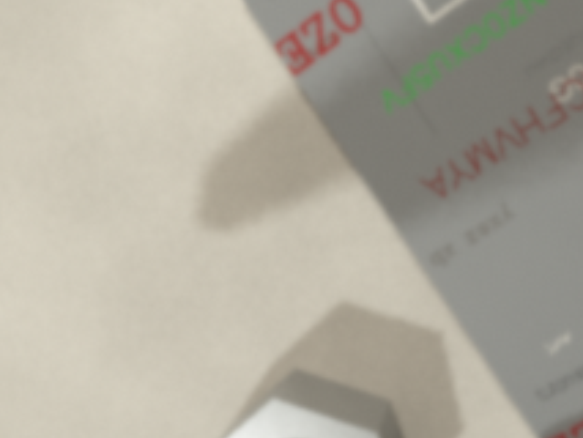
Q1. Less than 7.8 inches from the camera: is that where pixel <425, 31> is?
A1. Yes.

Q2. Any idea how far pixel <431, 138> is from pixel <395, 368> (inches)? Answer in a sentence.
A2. Measured point to point, pixel <431, 138> and pixel <395, 368> are 1.5 inches apart.

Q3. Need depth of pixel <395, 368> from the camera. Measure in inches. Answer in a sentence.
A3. Relative to the camera, pixel <395, 368> sits at a depth of 5.2 inches.

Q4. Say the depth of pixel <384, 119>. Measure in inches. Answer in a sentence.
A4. In camera coordinates, pixel <384, 119> has a depth of 4.4 inches.

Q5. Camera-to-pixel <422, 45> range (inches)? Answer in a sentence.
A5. The depth of pixel <422, 45> is 4.3 inches.

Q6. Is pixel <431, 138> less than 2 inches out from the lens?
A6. No.

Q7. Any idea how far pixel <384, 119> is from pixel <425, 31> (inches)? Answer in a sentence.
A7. The vector from pixel <384, 119> to pixel <425, 31> has a length of 0.4 inches.

